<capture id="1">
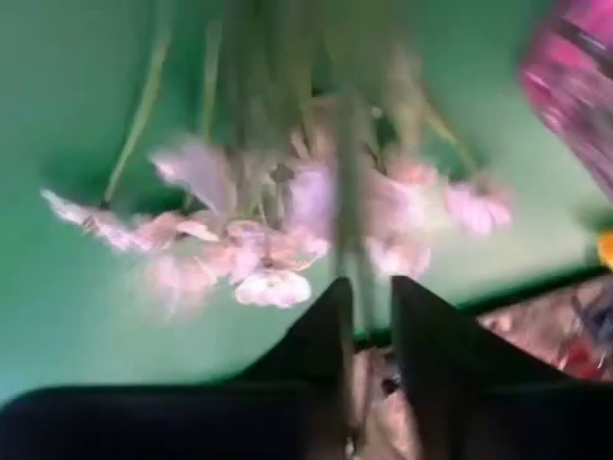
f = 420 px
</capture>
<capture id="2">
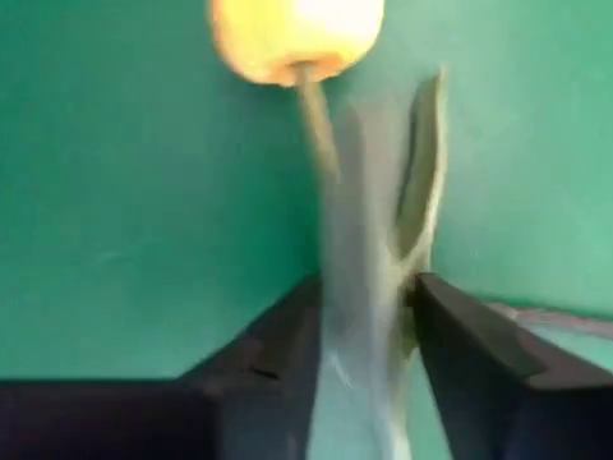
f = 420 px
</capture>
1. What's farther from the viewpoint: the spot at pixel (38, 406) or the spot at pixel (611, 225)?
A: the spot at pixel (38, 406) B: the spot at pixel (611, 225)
B
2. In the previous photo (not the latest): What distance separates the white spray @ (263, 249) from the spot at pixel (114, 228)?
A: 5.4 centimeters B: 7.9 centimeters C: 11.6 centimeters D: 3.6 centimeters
A
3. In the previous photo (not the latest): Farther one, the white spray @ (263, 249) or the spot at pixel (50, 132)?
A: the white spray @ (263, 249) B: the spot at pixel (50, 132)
A
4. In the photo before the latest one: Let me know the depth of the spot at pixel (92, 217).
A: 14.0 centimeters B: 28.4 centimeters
A
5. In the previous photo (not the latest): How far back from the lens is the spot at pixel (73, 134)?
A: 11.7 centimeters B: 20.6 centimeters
A
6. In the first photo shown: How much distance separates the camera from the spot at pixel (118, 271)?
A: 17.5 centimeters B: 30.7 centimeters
A
